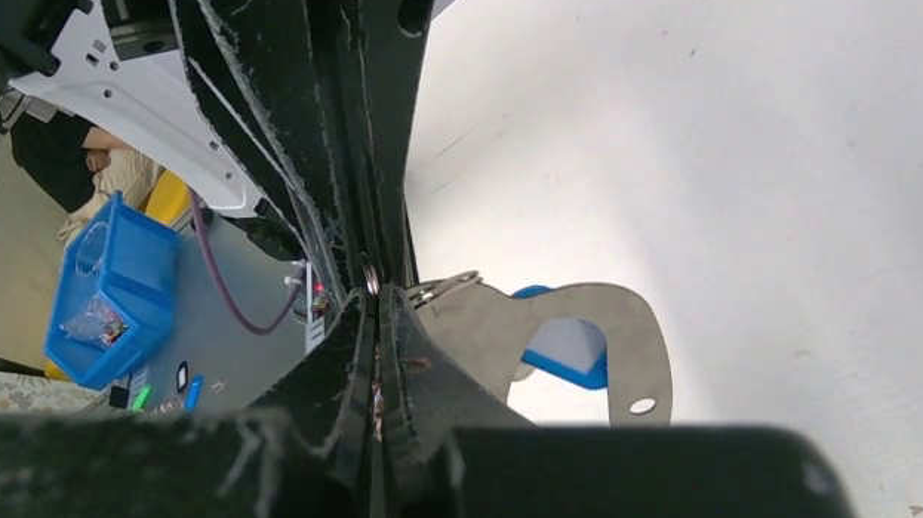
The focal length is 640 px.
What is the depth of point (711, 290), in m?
0.366
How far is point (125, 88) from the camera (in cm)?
45.0
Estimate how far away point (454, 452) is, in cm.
3.3
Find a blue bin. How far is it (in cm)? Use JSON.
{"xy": [123, 250], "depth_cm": 88.3}
